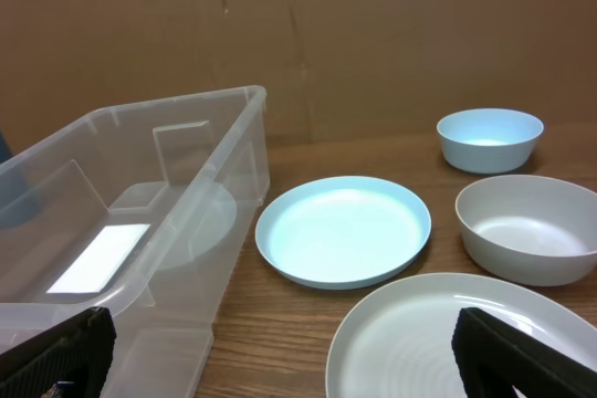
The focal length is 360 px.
### Is the light blue plate at x=342, y=232 sitting left or right of the fingertips?
I'm going with right.

### Is the light blue plate at x=342, y=232 beyond where the jaws end up after a 20cm advance along their pointing direction?
yes

